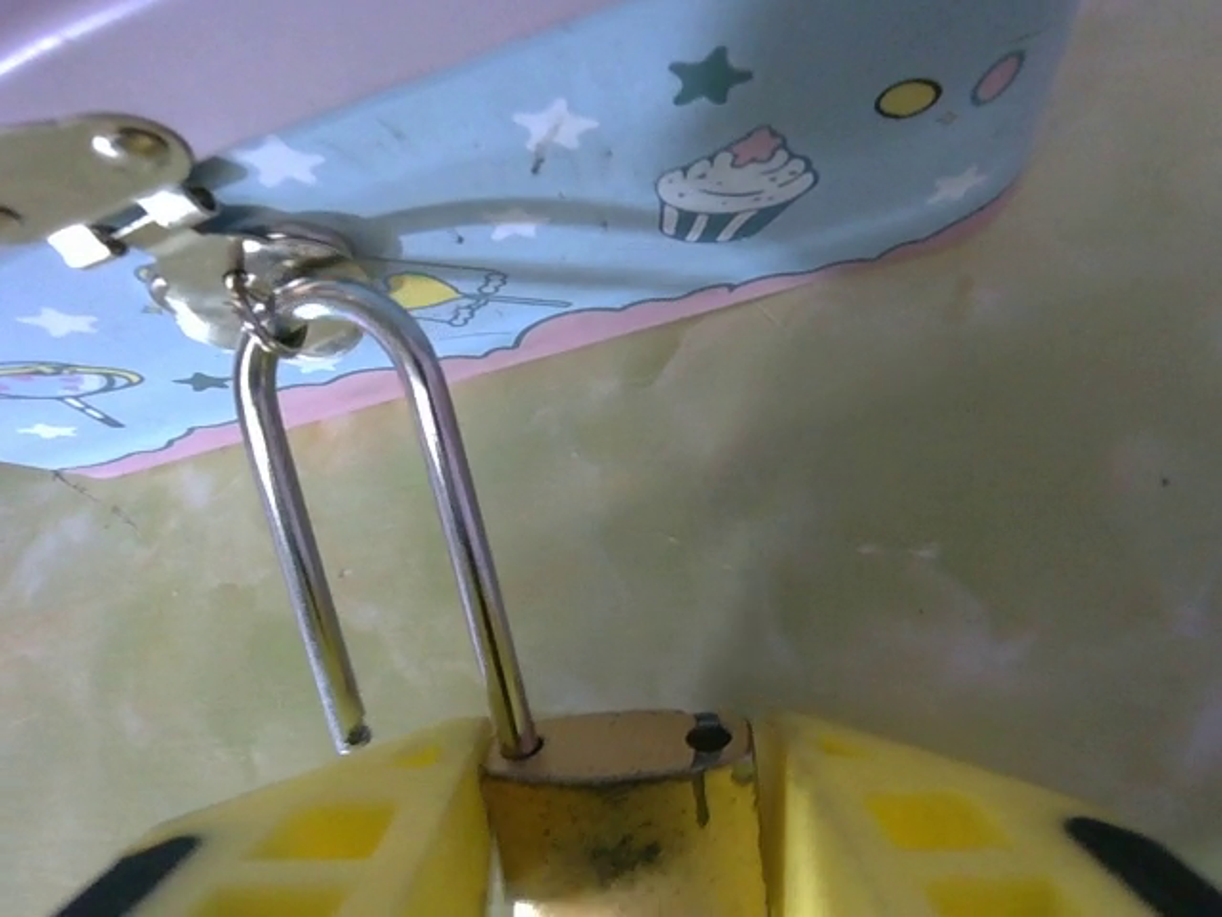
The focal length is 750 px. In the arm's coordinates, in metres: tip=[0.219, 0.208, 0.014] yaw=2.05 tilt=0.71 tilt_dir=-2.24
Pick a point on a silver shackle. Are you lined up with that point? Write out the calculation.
Silver shackle: at (302, 300)
Going straight down, the gripper lands at: (630, 751)
Gap right in the image ≈ -0.020 m
Gap up in the image ≈ 0.048 m
Image right, in the arm's axes = (cos(yaw), sin(yaw)) = (cos(2.05), sin(2.05)) = (-0.461, 0.887)
Image up, in the arm's axes = (-sin(yaw), cos(yaw)) = (-0.887, -0.461)
Move = gap right × image right + gap up × image up = -0.020 × (-0.461, 0.887) + 0.048 × (-0.887, -0.461) = (-0.033, -0.040) m
Target = tip + move = (0.219, 0.208) + (-0.033, -0.040) = (0.186, 0.168) m
Length of the move = √((-0.033)² + (-0.040)²) = 0.052 m
Lined up (within 0.02 m)? 0.052 ≥ 0.02, so no
